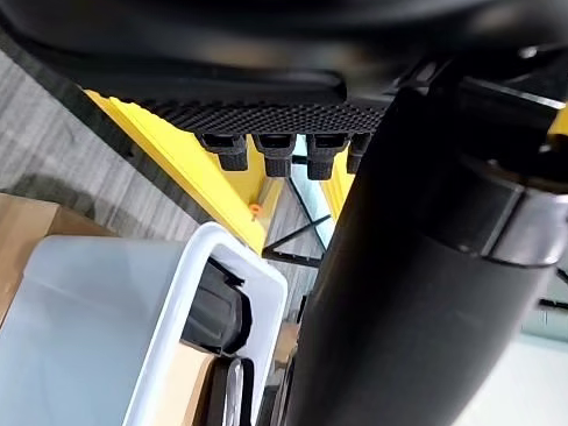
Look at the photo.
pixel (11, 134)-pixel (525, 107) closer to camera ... pixel (525, 107)
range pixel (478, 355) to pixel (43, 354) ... 59.8 cm
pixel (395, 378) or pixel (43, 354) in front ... pixel (395, 378)
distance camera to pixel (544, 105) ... 5.0 cm
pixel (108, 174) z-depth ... 92.3 cm
